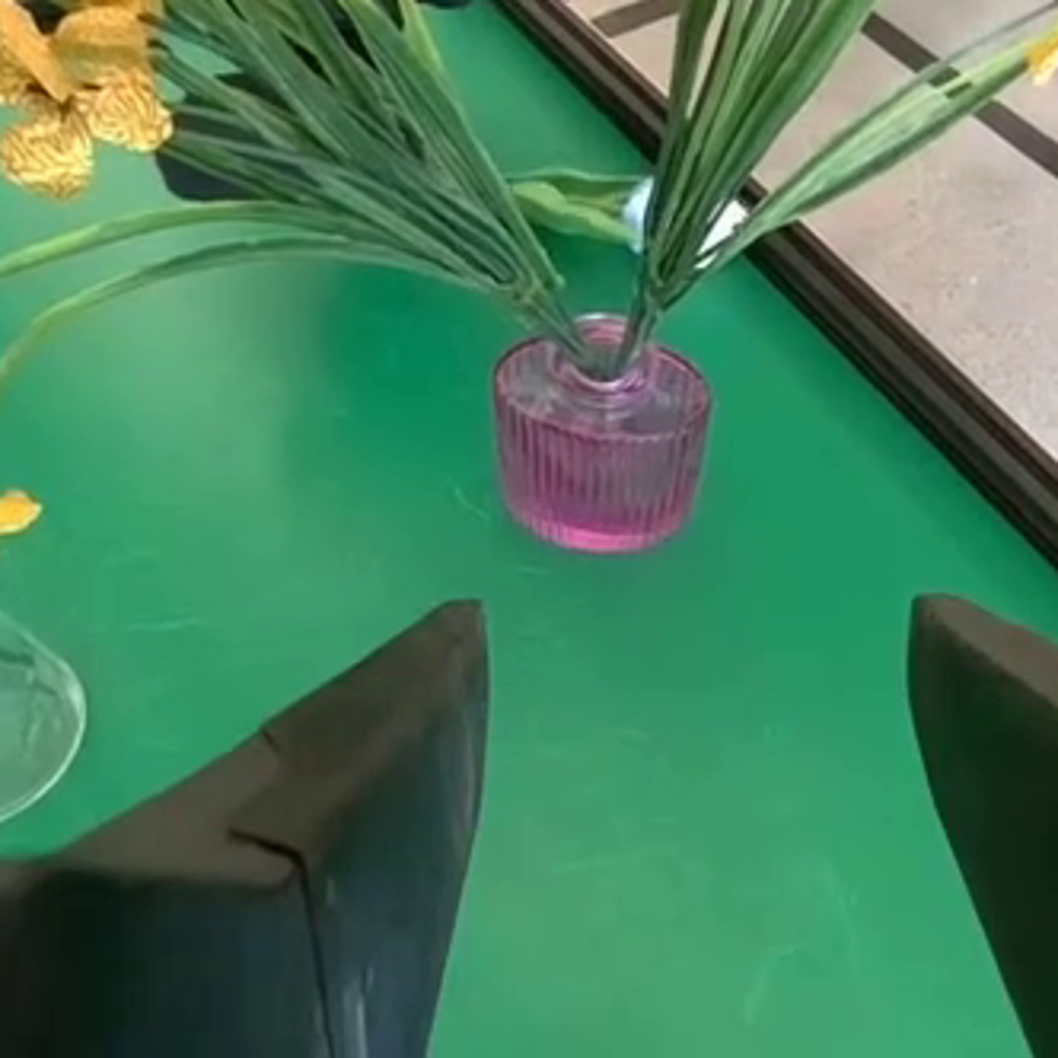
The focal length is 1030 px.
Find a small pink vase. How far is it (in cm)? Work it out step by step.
Location: (603, 434)
Opposite edges: (498, 434), (705, 434)
Apparent size = 705 - 498 = 207 px
Physical size ≈ 6.8 cm
Distance from the camera = focal length · physical size / apparent size = 1030 · 6.8 / 207 = 33.8 cm
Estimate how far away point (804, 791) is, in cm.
31.9
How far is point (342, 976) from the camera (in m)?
0.063
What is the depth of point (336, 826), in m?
0.062
